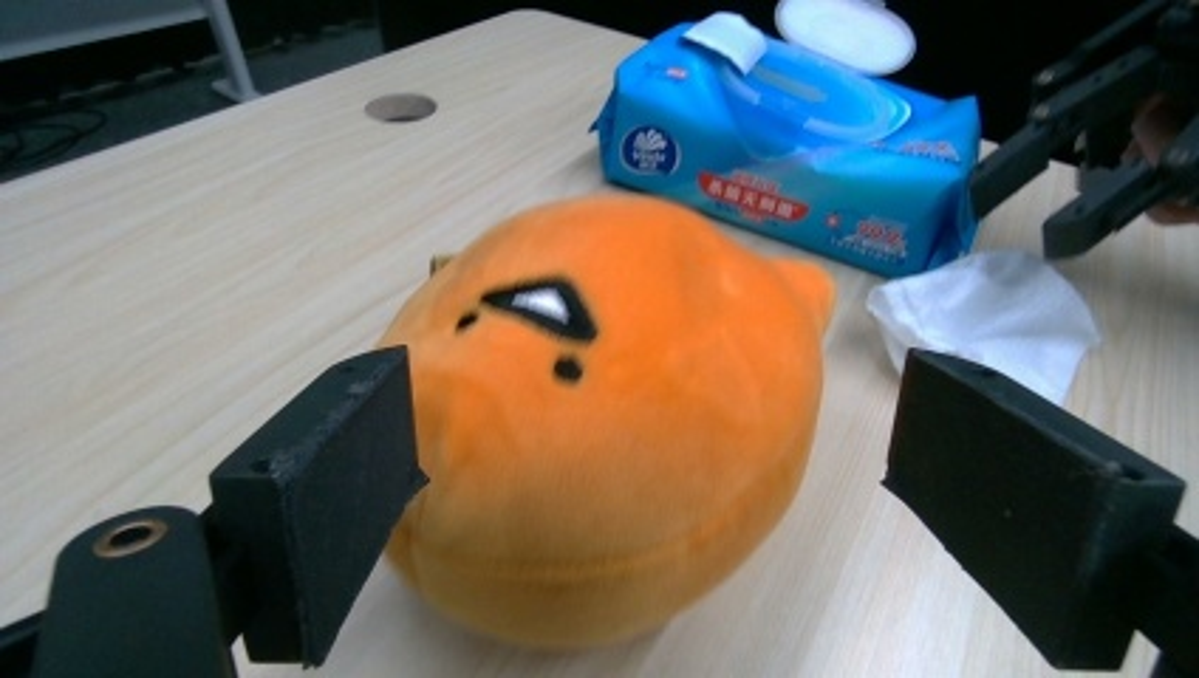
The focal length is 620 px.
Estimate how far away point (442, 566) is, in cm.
12.4
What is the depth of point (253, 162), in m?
0.37
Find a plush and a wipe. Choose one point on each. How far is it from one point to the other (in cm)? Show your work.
Plush: pixel (609, 337), depth ≈ 13.1 cm
Wipe: pixel (993, 309), depth ≈ 28.1 cm
Difference across the image ≈ 18.0 cm
Depth difference = 28.1 - 13.1 = 15.0 cm
Total distance = √(difference across the image² + depth difference²) = √(18.0² + 15.0²) = 23.4 cm
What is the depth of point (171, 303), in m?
0.28
